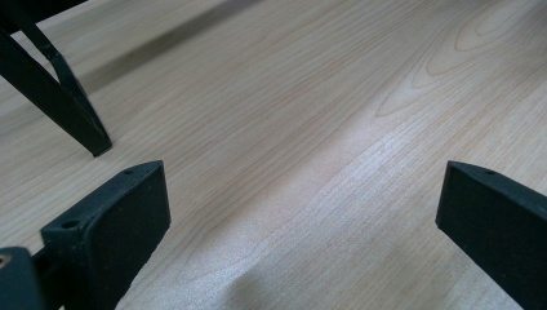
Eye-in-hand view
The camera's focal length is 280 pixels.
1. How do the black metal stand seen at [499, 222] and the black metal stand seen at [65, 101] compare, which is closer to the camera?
The black metal stand seen at [499, 222].
